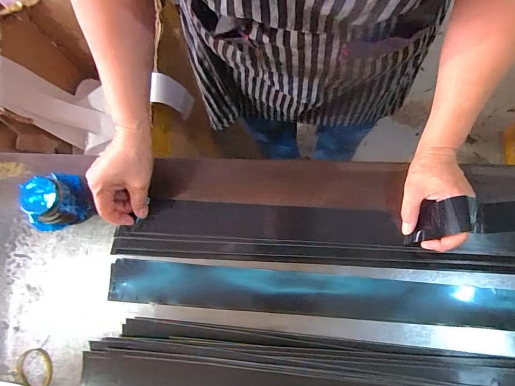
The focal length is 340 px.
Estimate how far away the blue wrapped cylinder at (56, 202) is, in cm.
44.1
